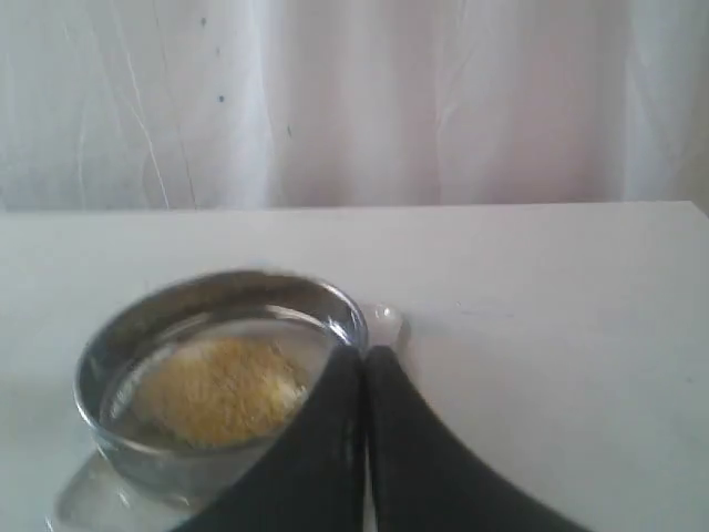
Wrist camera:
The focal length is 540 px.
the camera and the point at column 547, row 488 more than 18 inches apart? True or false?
False.
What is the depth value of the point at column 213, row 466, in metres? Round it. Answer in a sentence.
Seen from the camera, the point at column 213, row 466 lies at a depth of 0.31 metres.
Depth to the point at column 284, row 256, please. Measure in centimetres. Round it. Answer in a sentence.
The range from the camera to the point at column 284, row 256 is 63 centimetres.
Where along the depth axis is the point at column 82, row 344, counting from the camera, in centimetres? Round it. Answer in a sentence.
From where the picture was taken, the point at column 82, row 344 is about 51 centimetres away.
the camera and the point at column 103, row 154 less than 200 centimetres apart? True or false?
True.
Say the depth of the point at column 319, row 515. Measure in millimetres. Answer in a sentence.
Measured from the camera, the point at column 319, row 515 is 61 millimetres away.
